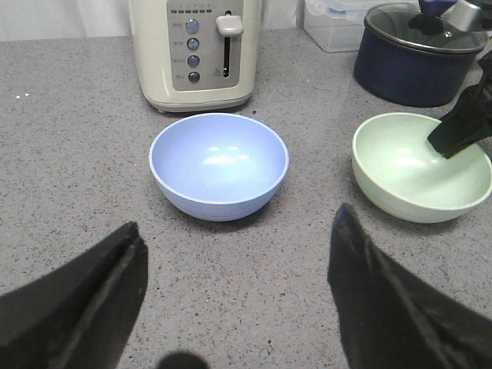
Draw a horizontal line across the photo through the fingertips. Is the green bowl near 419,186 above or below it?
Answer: above
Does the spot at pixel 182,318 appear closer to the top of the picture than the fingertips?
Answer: no
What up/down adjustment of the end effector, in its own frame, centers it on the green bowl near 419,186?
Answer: down 9.2 centimeters
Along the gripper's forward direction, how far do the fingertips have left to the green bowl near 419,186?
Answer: approx. 28.4 centimeters
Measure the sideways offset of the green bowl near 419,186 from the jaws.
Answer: right 19.4 centimeters
